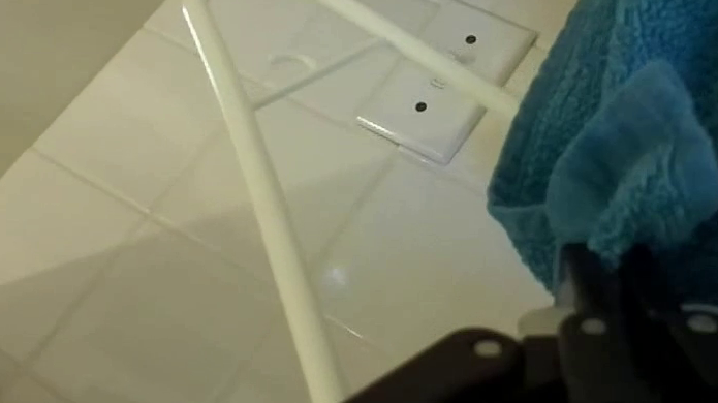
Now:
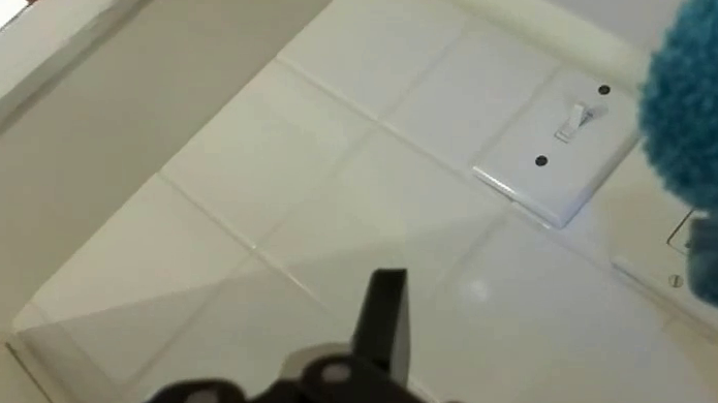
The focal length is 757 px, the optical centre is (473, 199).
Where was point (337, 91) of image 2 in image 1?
[212, 56]
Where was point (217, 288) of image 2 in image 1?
[113, 254]
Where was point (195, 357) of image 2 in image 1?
[99, 323]
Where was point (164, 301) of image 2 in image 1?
[57, 272]
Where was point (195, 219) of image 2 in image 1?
[79, 191]
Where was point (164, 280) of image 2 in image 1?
[54, 253]
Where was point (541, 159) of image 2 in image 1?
[421, 105]
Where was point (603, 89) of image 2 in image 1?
[470, 38]
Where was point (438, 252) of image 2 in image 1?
[334, 198]
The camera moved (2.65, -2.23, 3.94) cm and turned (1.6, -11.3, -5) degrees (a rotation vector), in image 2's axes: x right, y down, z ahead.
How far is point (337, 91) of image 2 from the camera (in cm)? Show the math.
In image 1: (212, 56)
Lens distortion: small
Corrected for the turn = (212, 56) rotated by (-1.6, 11.3, 5) degrees = (383, 69)
Parallax in x = 383 - 337 = 46 px
Pixels from centre = 383 - 473 = -90 px
Depth = (focal length * move right - pixels from centre * move ahead) / parallax = (757 * 2.65 - (-90) * 3.94) / 46 = (2006.05 - (-354.6)) / 46 = 2360.65 / 46 = 51.3 cm
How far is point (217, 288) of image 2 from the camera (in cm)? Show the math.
In image 1: (113, 254)
Lens distortion: small
Corrected for the turn = (113, 254) rotated by (-1.6, 11.3, 5) degrees = (278, 248)
Parallax in x = 278 - 217 = 61 px
Pixels from centre = 278 - 473 = -195 px
Depth = (focal length * move right - pixels from centre * move ahead) / parallax = (757 * 2.65 - (-195) * 3.94) / 61 = (2006.05 - (-768.3)) / 61 = 2774.35 / 61 = 45.5 cm
